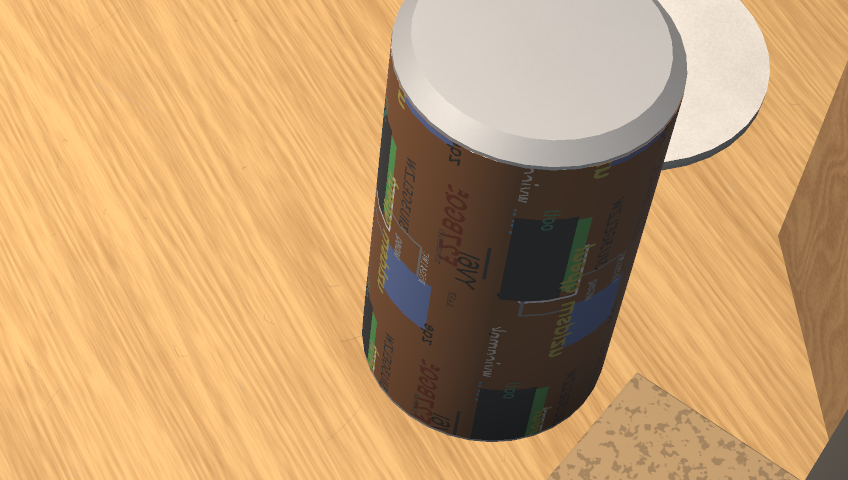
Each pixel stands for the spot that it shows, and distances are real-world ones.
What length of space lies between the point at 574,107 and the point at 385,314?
0.093 metres

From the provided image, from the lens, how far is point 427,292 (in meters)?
0.435

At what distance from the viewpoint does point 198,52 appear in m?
0.556

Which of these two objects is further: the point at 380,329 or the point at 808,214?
the point at 808,214

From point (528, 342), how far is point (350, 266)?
0.087 m

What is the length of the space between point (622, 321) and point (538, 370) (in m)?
0.063

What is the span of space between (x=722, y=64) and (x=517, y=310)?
16.9cm

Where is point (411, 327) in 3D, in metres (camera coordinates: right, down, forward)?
(-0.003, 0.022, 0.451)

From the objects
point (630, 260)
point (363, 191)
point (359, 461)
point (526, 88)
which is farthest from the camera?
point (363, 191)

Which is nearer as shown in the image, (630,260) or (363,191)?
(630,260)

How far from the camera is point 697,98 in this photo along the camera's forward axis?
556mm

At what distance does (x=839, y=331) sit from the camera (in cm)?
48.2

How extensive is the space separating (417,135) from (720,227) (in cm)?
16.0

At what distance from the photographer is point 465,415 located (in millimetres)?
468

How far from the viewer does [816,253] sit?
1.636 feet

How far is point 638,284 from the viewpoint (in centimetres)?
51.7

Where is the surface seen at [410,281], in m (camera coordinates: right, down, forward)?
(-0.003, 0.010, 0.438)

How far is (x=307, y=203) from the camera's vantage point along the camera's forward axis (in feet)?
1.721

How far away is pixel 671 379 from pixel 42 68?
0.680 feet

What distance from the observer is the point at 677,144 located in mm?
544

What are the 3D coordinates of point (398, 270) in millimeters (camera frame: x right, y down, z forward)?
(-6, 7, 440)

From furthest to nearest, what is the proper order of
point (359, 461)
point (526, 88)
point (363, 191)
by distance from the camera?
1. point (363, 191)
2. point (359, 461)
3. point (526, 88)
